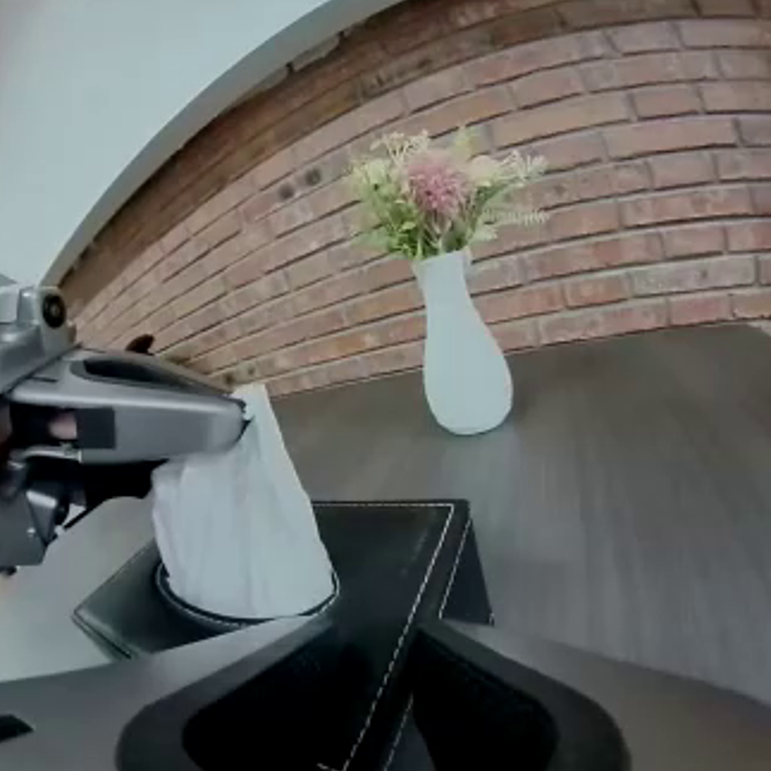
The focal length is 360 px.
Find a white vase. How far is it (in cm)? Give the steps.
Position in the image: (461, 368)
Edge pixels: (423, 351), (496, 336)
Apparent span = sqrt((496 - 423)^2 + (351 - 336)^2) = 75 px
Physical span: about 8.4 cm
Distance from the camera = focal length * physical span / apparent span = 360 * 8.4 / 75 = 40.3 cm
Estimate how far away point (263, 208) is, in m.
0.697
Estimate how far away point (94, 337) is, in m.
1.147
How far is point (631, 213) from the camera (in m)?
0.472
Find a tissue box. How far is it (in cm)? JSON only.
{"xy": [392, 535], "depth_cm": 16.0}
